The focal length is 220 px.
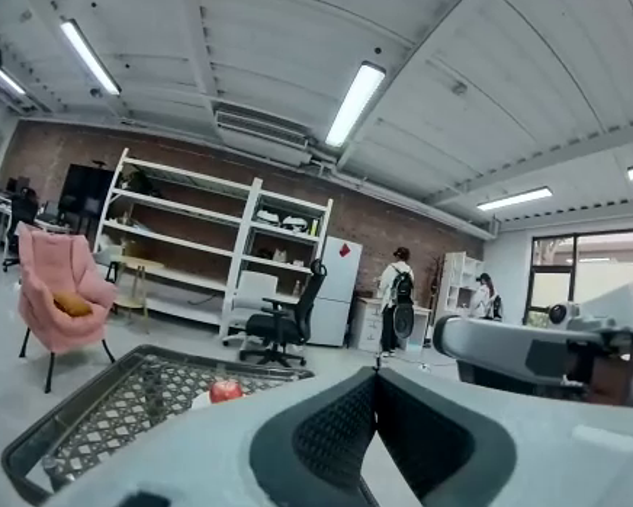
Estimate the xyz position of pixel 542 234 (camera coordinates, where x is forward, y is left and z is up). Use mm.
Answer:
(3014, -4597, 462)

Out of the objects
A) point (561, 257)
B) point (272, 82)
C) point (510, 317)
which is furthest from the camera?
point (510, 317)

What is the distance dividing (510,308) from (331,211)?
14.034 ft

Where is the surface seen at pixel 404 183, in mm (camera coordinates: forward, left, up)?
(3722, -1570, 1318)

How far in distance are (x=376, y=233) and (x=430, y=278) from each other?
1.483 metres

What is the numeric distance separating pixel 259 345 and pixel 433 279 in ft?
11.220

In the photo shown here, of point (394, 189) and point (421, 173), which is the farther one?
point (394, 189)

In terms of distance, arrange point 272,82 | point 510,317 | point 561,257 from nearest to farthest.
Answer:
point 272,82 < point 561,257 < point 510,317

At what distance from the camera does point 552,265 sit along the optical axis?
8.998 feet

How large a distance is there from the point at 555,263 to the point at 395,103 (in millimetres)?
4297

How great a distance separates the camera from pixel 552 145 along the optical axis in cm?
144.6

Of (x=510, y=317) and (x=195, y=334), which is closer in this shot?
(x=195, y=334)

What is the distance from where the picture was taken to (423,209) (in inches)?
146.92

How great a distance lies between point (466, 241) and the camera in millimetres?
4215

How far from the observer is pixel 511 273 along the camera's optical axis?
11.590 feet

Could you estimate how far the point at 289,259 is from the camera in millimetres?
3487

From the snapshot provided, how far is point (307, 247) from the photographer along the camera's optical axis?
138.91 inches

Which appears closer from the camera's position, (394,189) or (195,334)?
(195,334)

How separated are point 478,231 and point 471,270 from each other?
0.893 m

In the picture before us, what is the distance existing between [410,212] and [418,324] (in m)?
2.172

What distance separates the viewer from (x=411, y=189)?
3.862 meters

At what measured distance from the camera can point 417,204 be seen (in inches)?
138.67

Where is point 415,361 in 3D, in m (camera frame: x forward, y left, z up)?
(2.771, -1.396, -1.605)
